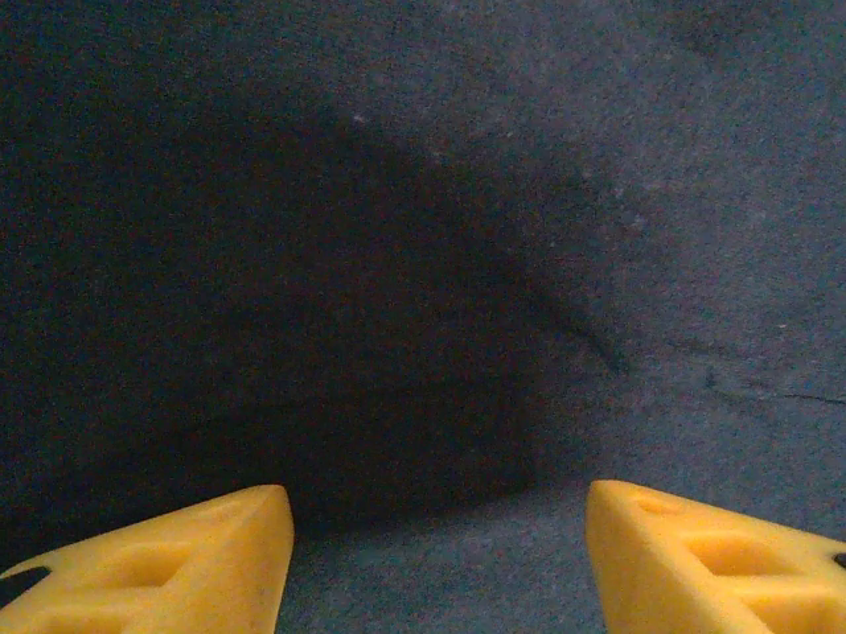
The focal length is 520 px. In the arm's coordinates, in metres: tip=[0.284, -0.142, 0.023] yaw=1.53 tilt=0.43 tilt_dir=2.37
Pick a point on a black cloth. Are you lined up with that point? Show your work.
Black cloth: pixel (436, 264)
Where the gripper would land: (420, 479)
Gap right in the picture ≈ 0.004 m
Gap up in the picture ≈ 0.043 m
Picture right, in the arm's axes = (cos(yaw), sin(yaw)) = (cos(1.53), sin(1.53)) = (0.041, 0.999)
Picture up, in the arm's axes = (-sin(yaw), cos(yaw)) = (-0.999, 0.041)
Move = gap right × picture right + gap up × picture up = 0.004 × (0.041, 0.999) + 0.043 × (-0.999, 0.041) = (-0.043, 0.006) m
Target = tip + move = (0.284, -0.142) + (-0.043, 0.006) = (0.241, -0.136) m
Length of the move = √((-0.043)² + 0.006²) = 0.043 m
Lined up (within 0.02 m)? 0.043 ≥ 0.02, so no
